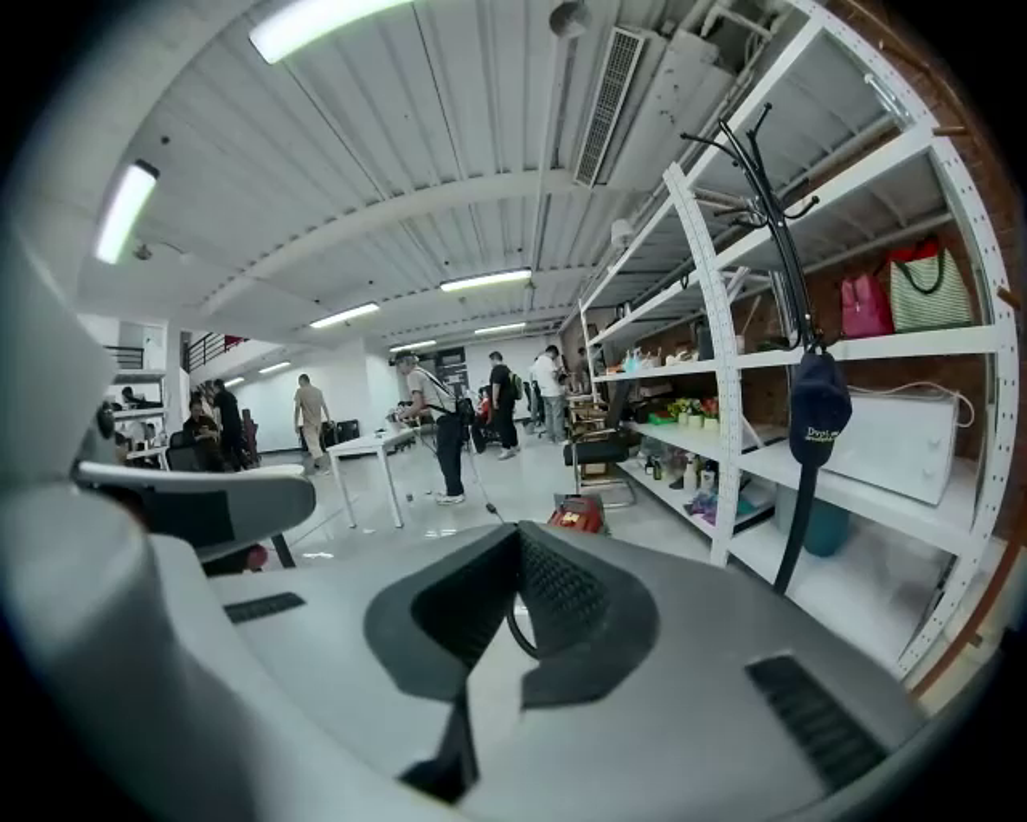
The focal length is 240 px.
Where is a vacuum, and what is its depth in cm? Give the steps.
Location: (576, 516)
Endpoints: (552, 514), (604, 514)
Span in pixels = 604 - 552 = 52 px
True span ≈ 23.8 cm
Depth = focal length · true span / span in pixels = 240 · 23.8 / 52 = 109.8 cm
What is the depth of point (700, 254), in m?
0.844
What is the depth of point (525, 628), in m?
0.836
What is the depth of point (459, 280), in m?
2.958
